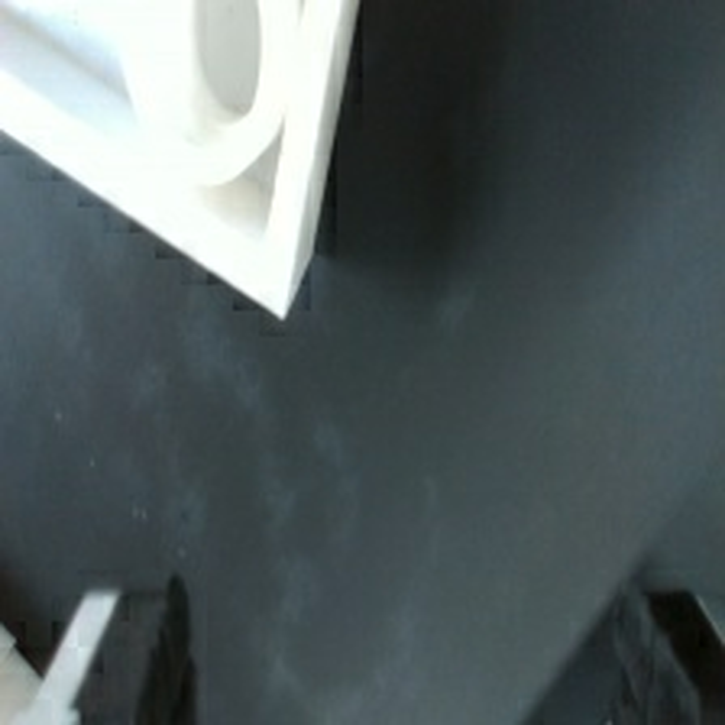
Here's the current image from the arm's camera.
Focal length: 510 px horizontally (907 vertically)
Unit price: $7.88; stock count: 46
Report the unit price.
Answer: $7.88
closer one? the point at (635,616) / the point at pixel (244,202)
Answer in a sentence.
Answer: The point at (635,616) is nearer the lens.
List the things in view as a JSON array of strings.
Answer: ["white object with a rounded part inside raised edges", "dark smudged surface", "gripper fingers"]
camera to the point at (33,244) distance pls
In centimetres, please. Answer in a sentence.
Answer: I'd say 14.4 centimeters.
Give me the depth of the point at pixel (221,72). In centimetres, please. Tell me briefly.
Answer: 12.4 centimeters from the camera.
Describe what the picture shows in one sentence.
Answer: A white object with a pointed corner and a rounded, ring-like part inside its raised edges sits on a dark, smudged surface, with blurry gripper parts at the bottom corners.
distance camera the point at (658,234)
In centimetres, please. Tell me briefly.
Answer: Approximately 13.0 centimeters.
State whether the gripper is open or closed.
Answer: Open, it appears
